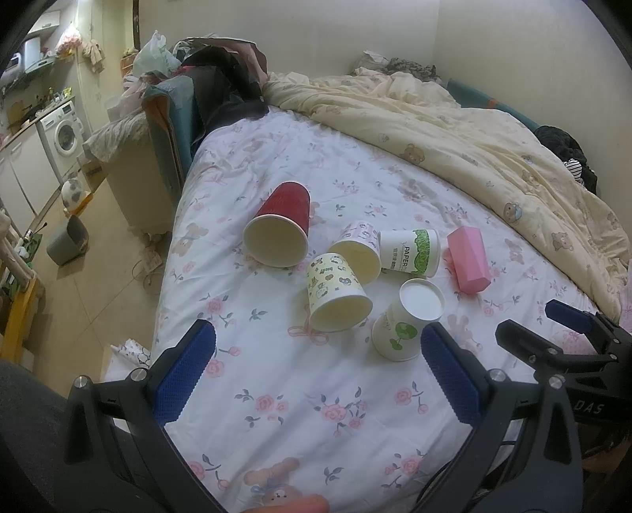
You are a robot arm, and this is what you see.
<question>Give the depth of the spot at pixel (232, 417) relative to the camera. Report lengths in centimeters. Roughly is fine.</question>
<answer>18 centimeters.</answer>
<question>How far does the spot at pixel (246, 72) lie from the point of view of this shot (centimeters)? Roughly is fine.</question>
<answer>88 centimeters.</answer>
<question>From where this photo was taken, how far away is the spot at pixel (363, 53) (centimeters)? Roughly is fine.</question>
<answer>119 centimeters.</answer>
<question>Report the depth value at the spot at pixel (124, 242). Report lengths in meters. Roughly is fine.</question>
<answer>0.94 meters.</answer>
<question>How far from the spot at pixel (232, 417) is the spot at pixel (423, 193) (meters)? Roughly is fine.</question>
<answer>0.52 meters.</answer>
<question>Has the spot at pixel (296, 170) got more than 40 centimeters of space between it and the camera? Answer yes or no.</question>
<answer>Yes.</answer>
